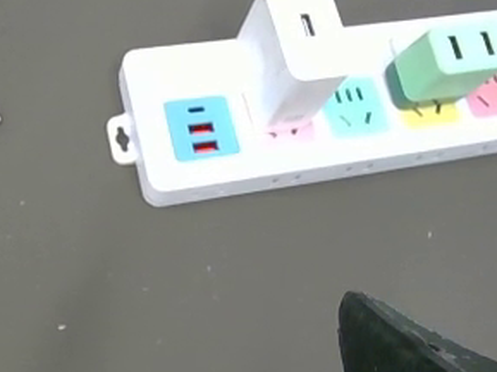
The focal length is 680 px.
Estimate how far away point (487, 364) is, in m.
0.102
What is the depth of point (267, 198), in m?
0.363
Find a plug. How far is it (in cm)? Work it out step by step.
Pixel: (293, 31)
Endpoints: (253, 57), (343, 41)
Apparent size = √((343 − 253)² + (57 − 41)²) = 91 px
Real size ≈ 4.3 cm
Depth = focal length × real size ÷ apparent size = 680 × 4.3 ÷ 91 = 32.1 cm
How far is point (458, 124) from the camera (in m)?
0.362
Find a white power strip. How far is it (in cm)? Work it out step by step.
Pixel: (362, 135)
Endpoints: (367, 26), (389, 169)
Apparent size = √((389 − 367)² + (169 − 26)²) = 145 px
Real size ≈ 8.0 cm
Depth = focal length × real size ÷ apparent size = 680 × 8.0 ÷ 145 = 37.5 cm
